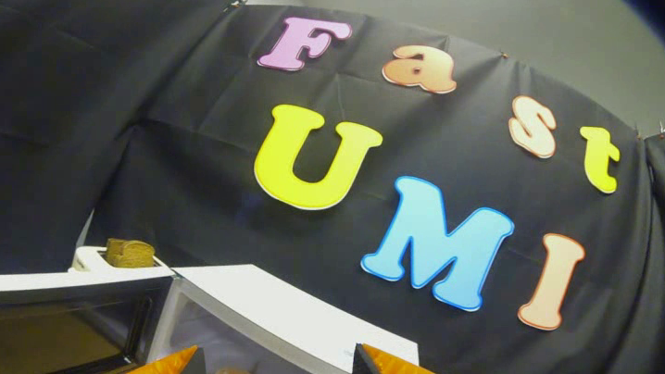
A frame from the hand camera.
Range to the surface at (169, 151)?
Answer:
About 92.2 cm.
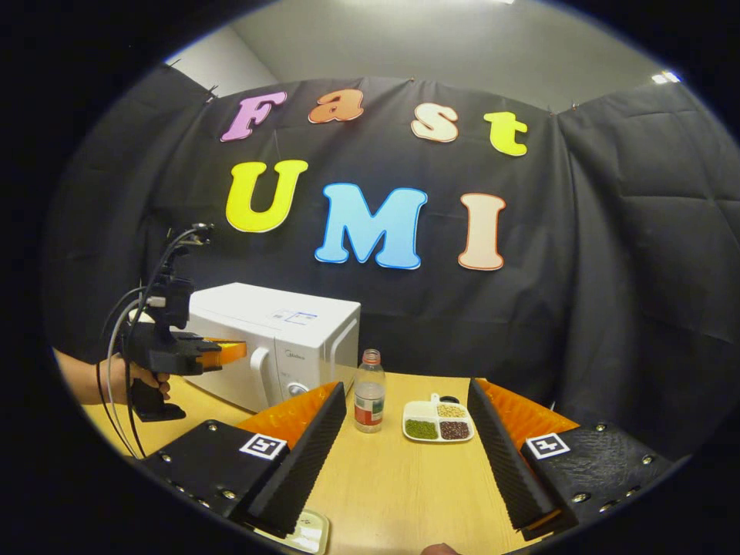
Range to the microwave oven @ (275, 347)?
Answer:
About 37.7 cm.
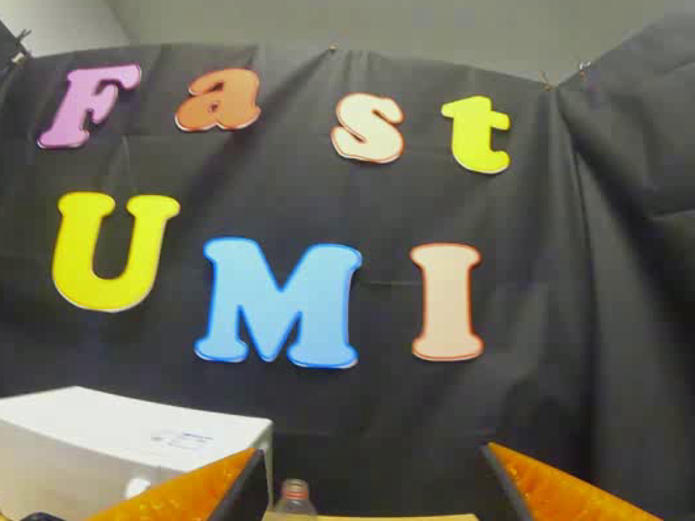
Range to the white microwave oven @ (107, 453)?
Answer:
About 38.2 cm.
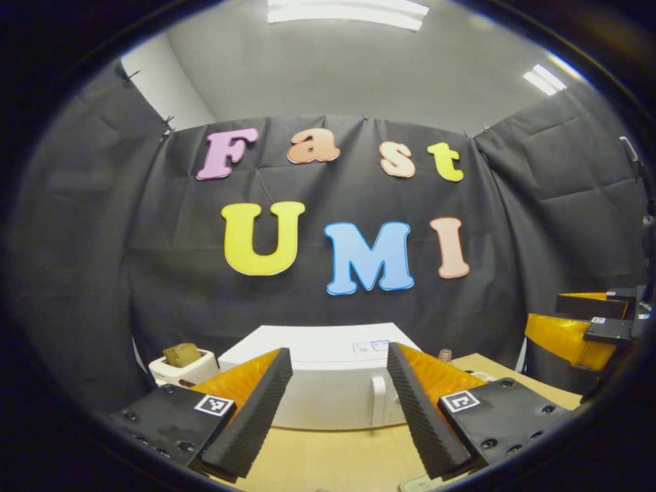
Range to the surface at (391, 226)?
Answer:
About 90.9 cm.
